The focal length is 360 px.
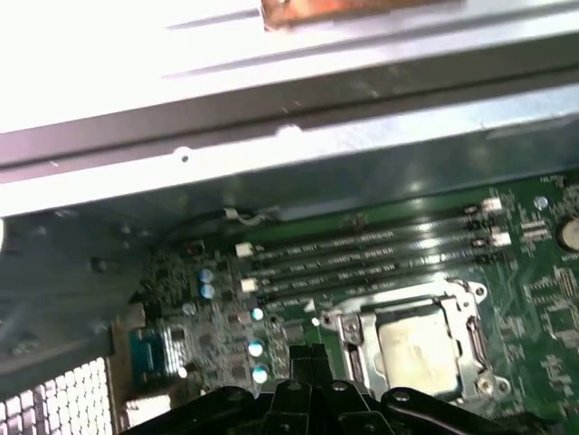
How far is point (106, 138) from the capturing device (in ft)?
0.26

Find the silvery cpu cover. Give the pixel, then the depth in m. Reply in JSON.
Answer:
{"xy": [470, 334], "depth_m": 0.208}

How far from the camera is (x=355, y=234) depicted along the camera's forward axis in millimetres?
222

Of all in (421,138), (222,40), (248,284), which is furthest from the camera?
(222,40)

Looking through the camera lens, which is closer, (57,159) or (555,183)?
(57,159)

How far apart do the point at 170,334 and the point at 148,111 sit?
170 millimetres

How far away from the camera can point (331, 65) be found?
0.858 ft

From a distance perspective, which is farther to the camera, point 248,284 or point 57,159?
point 248,284

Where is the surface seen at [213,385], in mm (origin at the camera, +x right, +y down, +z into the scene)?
(-44, 97, 212)

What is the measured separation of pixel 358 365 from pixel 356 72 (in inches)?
6.94

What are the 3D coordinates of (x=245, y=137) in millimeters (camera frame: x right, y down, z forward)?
(-9, -18, 78)

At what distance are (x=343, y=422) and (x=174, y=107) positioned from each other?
3.31 inches

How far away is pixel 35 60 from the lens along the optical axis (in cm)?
26.4

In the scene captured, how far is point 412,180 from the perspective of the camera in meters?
0.18

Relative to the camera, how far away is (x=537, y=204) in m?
0.22

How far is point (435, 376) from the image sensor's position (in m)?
0.20

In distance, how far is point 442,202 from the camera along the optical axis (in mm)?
223
